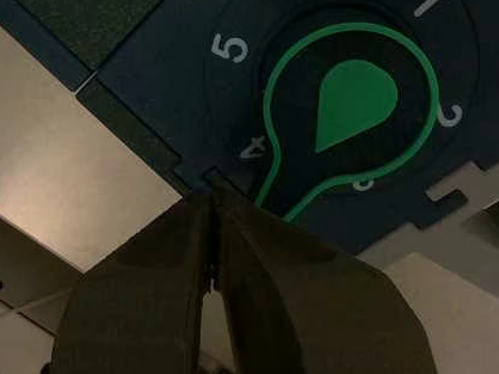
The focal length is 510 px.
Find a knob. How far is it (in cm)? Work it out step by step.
Location: (350, 110)
Edge pixels: (268, 140), (432, 68)
Apparent size = √((432 − 268)² + (140 − 68)²) = 179 px
Actual size ≈ 4.1 cm
Depth = focal length × actual size / apparent size = 510 × 4.1 / 179 = 11.7 cm
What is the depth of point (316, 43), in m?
0.119
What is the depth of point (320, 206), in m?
0.157
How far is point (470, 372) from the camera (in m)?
0.279
